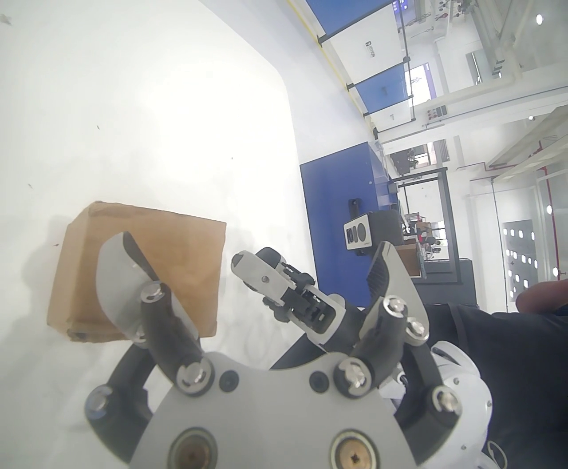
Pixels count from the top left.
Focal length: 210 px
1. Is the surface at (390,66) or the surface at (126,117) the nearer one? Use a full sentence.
Measured from the camera, the closer of the surface at (390,66) and the surface at (126,117) is the surface at (126,117).
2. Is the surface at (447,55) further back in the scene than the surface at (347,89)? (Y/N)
Y.
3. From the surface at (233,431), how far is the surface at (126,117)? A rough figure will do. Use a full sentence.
The actual distance between the surface at (233,431) and the surface at (126,117) is close to 0.3m.
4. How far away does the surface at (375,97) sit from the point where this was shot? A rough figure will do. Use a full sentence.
The distance from the camera to the surface at (375,97) is 4.4m.
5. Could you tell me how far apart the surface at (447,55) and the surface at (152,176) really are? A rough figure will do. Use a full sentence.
The 3D distance between the surface at (447,55) and the surface at (152,176) comes to 7.6m.
